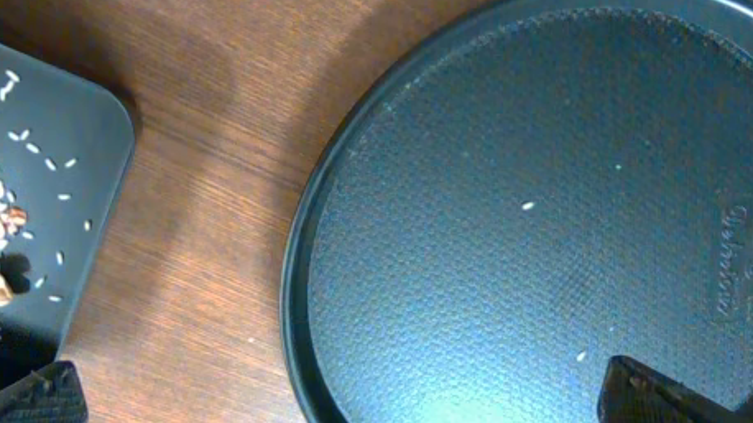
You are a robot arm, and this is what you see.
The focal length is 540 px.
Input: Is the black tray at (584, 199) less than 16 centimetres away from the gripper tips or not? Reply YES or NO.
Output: NO
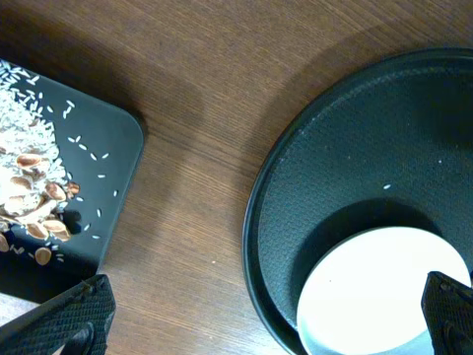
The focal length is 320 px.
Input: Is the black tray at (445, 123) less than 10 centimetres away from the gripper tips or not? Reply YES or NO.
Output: NO
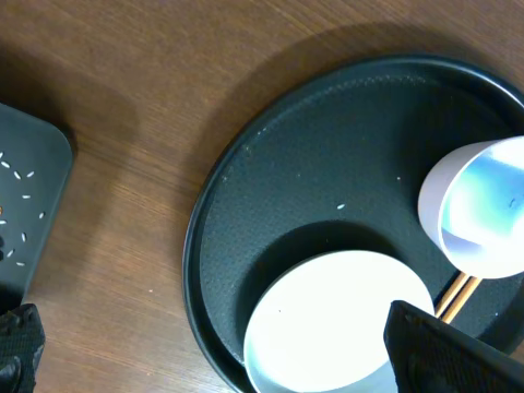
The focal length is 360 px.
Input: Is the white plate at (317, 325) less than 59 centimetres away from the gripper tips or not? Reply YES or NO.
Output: YES
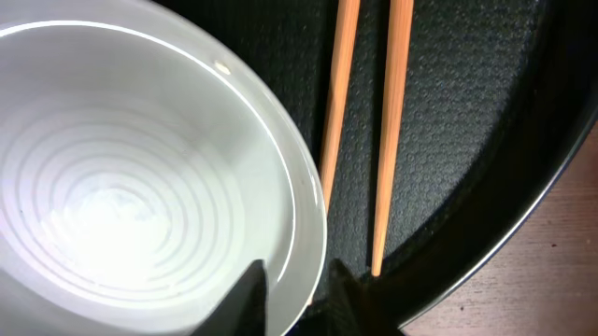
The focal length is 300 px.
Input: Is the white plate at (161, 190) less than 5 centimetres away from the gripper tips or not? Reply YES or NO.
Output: NO
